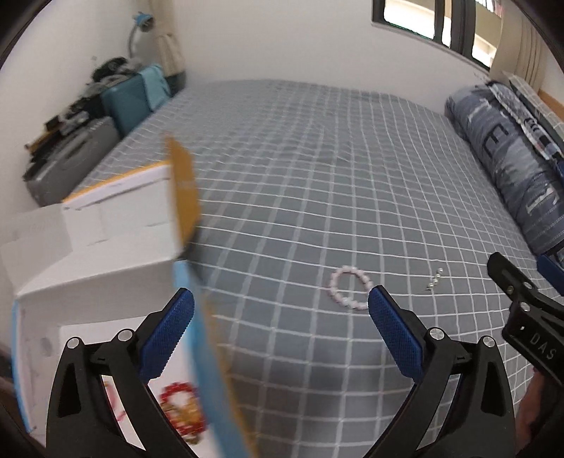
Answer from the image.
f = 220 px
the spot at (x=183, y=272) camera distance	18.0 centimetres
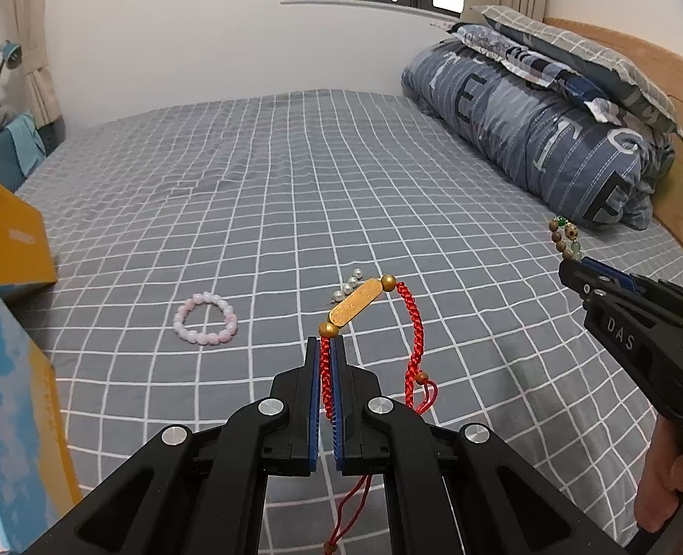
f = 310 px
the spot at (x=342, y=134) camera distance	78.6 centimetres
